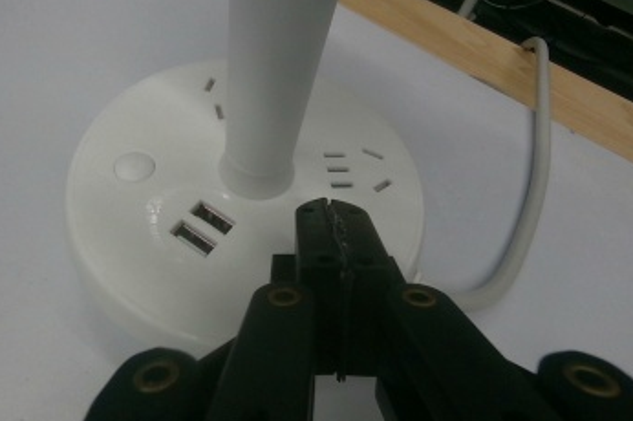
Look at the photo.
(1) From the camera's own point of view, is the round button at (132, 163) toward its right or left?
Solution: left
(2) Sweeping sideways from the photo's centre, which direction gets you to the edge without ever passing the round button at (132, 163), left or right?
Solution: right
